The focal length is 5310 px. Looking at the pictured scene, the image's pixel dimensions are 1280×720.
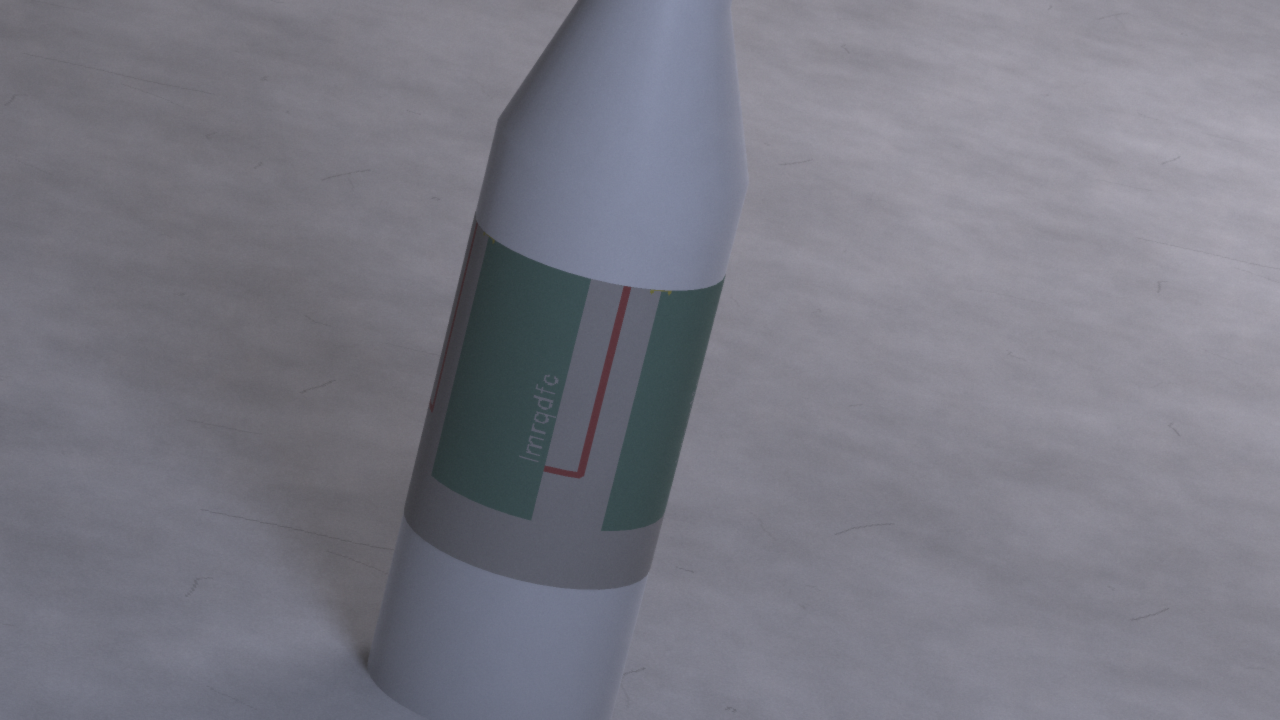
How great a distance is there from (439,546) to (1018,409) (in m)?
0.39

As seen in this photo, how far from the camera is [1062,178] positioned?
1.85m

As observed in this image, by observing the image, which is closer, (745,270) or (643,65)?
(643,65)

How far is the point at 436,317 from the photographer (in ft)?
5.04

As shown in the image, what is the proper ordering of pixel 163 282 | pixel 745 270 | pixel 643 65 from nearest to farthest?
pixel 643 65 → pixel 163 282 → pixel 745 270

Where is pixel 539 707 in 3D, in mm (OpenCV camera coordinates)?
(-24, 81, 1244)

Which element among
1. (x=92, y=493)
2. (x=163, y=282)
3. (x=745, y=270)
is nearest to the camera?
(x=92, y=493)

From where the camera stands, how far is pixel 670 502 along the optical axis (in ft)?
4.70

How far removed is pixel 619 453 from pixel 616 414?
0.01 m

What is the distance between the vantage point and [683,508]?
1430 millimetres

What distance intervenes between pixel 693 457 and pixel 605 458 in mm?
249

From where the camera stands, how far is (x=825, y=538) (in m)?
1.44

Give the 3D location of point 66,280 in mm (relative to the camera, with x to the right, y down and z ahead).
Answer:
(-161, -22, 1488)

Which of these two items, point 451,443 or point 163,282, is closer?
point 451,443

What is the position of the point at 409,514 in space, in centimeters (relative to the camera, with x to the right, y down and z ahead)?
(-5.4, 3.6, 124.9)

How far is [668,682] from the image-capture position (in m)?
1.31

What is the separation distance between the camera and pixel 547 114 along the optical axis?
3.970 ft

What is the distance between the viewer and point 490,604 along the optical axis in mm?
1234

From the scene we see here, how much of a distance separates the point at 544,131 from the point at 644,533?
10.1 cm

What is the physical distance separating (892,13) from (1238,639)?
0.63 m

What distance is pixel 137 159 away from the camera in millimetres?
1613

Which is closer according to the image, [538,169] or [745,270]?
[538,169]

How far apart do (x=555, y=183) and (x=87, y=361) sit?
25.9cm
